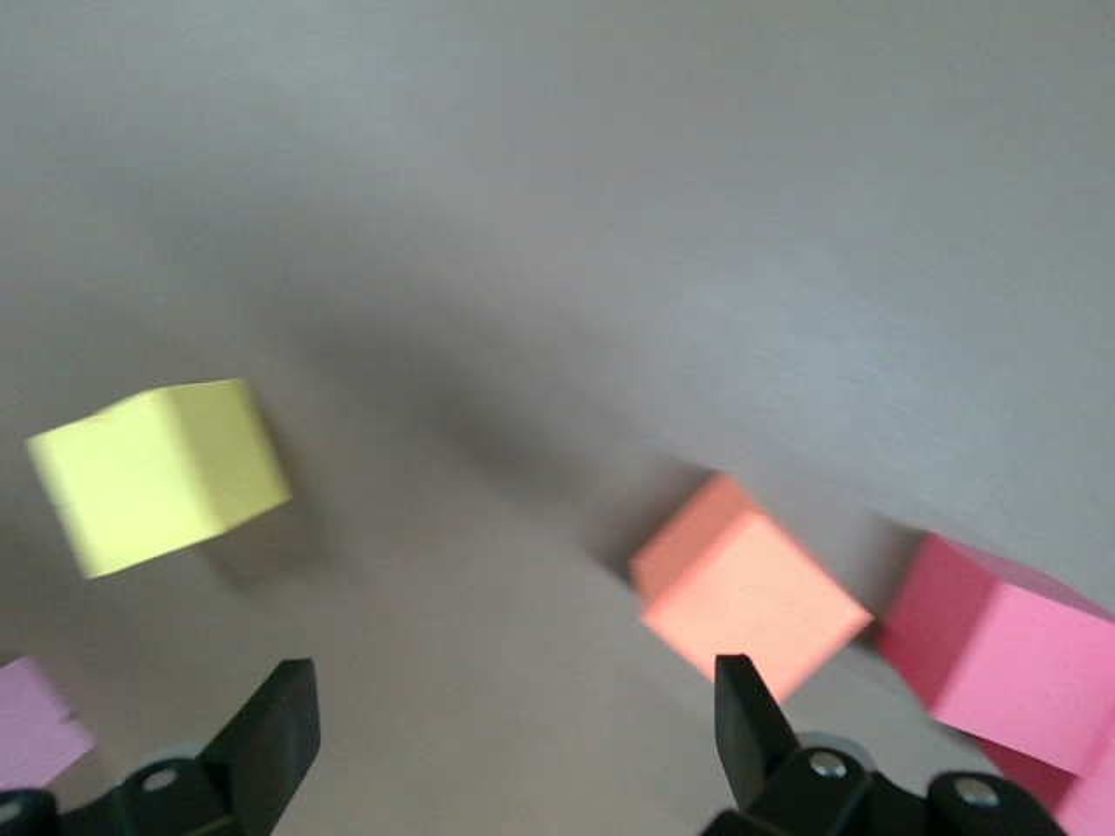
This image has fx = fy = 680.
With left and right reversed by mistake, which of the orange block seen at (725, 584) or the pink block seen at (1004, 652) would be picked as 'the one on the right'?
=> the orange block
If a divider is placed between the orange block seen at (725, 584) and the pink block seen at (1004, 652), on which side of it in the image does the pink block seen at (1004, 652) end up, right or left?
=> right
